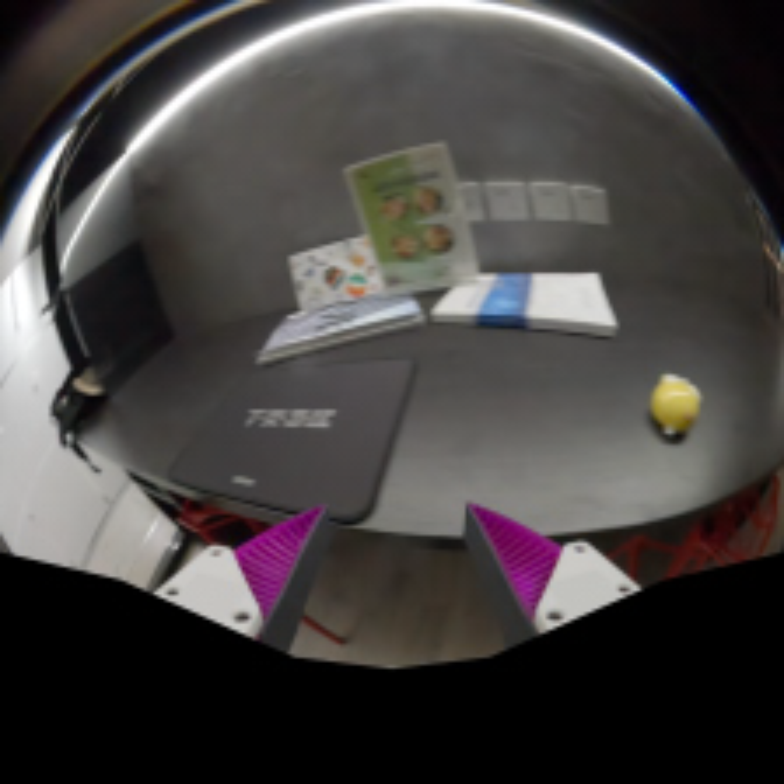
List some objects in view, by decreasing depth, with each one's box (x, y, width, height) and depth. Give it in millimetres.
- white patterned card: [290, 238, 95, 74], 682 mm
- white magazine: [256, 298, 168, 66], 572 mm
- white wall socket: [458, 182, 28, 38], 564 mm
- green booklet: [346, 144, 134, 150], 539 mm
- white wall socket: [486, 182, 42, 38], 536 mm
- white wall socket: [528, 182, 42, 38], 505 mm
- white wall socket: [570, 186, 39, 38], 477 mm
- white book with blue band: [430, 273, 190, 63], 441 mm
- black mouse pad: [168, 360, 245, 162], 325 mm

